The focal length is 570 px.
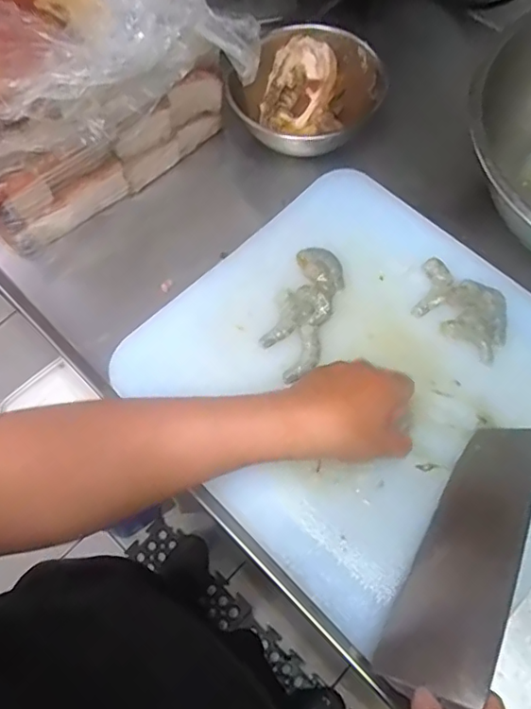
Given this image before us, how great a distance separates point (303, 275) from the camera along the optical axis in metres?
0.552

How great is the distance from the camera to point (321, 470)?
0.481 m

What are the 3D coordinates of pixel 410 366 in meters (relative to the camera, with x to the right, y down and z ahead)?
(0.135, 0.011, 0.528)

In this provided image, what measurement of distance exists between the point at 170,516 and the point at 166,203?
2.710 ft

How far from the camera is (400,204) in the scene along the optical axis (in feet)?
1.917

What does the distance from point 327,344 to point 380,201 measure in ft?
0.538

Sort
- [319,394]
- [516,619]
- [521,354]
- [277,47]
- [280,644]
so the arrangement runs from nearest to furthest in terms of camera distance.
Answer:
[319,394]
[516,619]
[521,354]
[277,47]
[280,644]

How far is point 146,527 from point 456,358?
0.953 meters

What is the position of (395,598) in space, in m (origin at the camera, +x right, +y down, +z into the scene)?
(0.100, 0.187, 0.435)

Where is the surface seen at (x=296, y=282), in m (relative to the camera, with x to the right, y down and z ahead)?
(0.030, -0.070, 0.552)

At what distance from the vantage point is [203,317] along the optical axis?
0.545m

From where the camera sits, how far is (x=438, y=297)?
54.1cm

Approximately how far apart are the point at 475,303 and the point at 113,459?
1.150 feet

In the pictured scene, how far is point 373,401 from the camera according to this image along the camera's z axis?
42.3 centimetres

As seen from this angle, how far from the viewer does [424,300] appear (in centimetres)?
54.5

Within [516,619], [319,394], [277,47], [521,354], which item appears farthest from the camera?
[277,47]

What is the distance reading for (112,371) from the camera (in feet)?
1.721

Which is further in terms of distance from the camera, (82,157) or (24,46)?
(82,157)

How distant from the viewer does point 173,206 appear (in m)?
0.669

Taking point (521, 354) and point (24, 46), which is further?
point (521, 354)

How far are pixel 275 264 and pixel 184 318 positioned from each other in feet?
0.341

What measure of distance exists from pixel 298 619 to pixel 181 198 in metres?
0.923

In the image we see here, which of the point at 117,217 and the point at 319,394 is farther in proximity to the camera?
the point at 117,217
